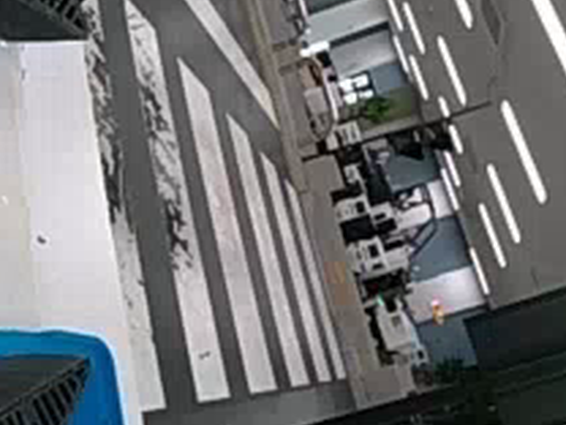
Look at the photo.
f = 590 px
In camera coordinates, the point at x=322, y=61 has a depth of 284.9in.
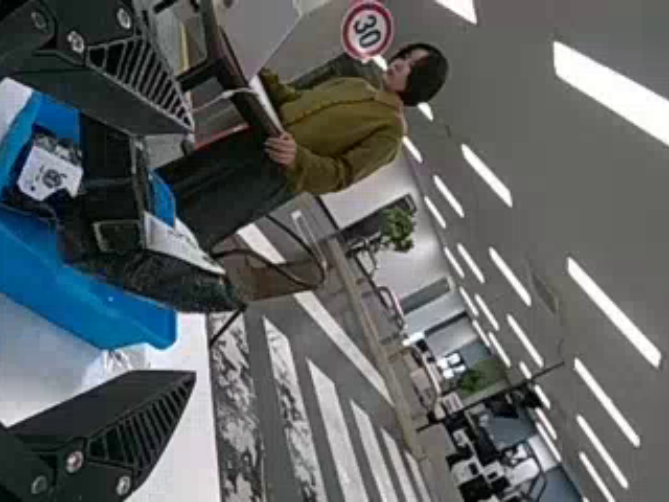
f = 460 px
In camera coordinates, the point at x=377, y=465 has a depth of 170.0in.
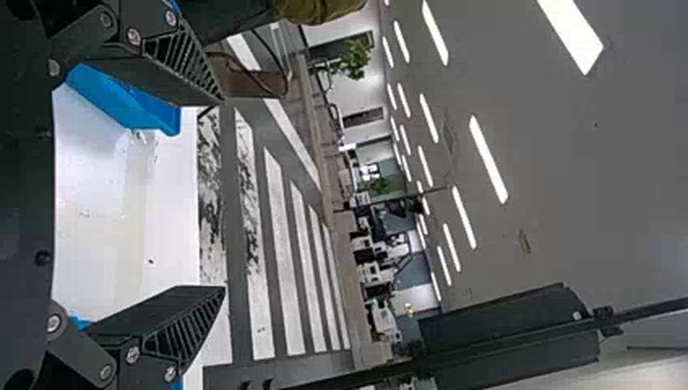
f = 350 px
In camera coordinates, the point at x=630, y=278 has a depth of 98.7in.
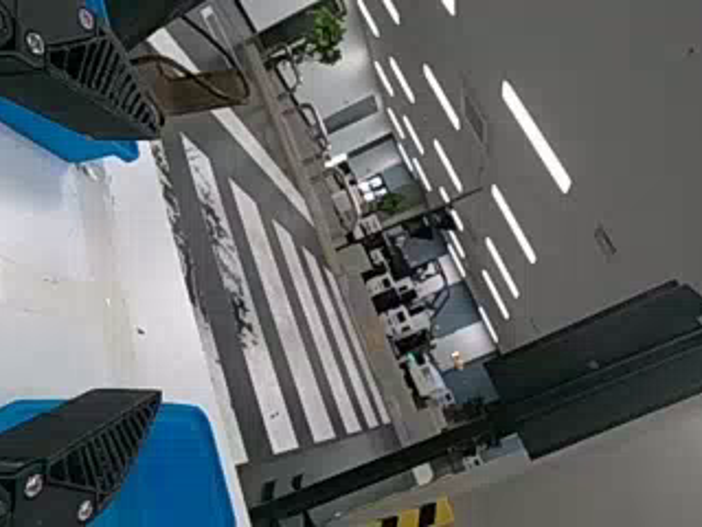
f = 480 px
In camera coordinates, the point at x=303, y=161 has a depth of 312.2in.
